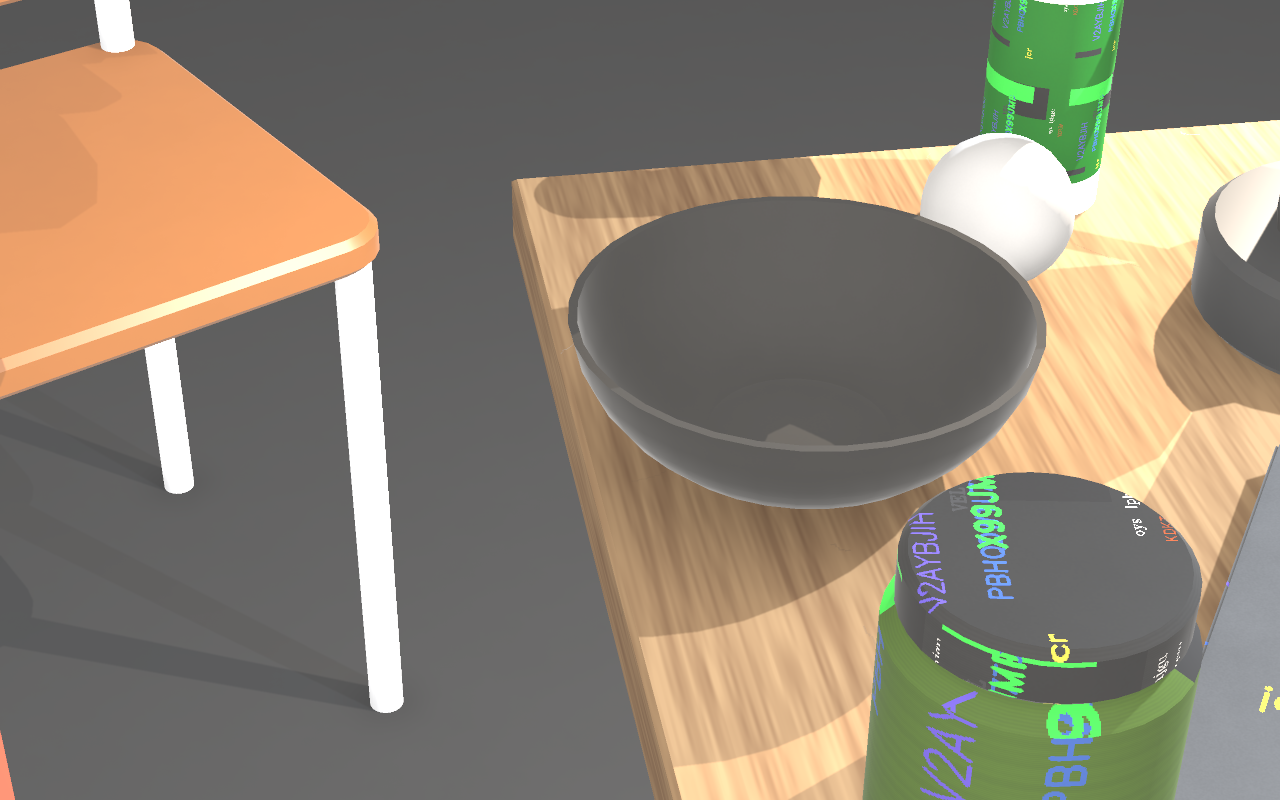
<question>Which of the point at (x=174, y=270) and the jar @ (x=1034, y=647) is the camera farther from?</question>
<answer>I think the point at (x=174, y=270).</answer>
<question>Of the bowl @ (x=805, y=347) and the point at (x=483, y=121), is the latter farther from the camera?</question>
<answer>Yep.</answer>
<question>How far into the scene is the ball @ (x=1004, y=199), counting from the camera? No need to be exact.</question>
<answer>Somewhere near 78cm.</answer>
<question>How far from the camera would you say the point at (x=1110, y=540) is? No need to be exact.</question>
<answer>47cm, roughly.</answer>
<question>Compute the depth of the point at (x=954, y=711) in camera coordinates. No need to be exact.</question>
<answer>Depth: 45cm.</answer>
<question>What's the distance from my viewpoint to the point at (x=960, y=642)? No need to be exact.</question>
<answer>Somewhere near 45cm.</answer>
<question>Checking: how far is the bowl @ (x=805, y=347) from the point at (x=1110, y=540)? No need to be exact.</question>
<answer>31cm</answer>
